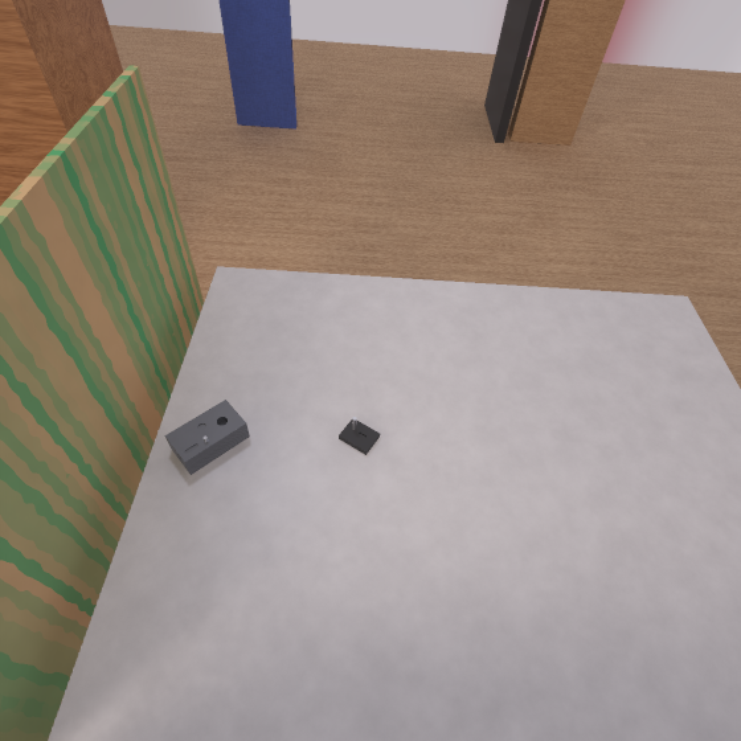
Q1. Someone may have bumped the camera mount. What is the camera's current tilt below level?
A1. 51 degrees.

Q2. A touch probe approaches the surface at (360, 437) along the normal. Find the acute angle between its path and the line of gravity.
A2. 0 degrees.

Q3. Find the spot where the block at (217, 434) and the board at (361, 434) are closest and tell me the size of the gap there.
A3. 7.6 in.

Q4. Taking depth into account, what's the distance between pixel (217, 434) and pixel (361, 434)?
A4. 12.0 in.

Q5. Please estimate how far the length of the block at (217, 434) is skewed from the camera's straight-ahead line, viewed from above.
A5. 44 degrees.

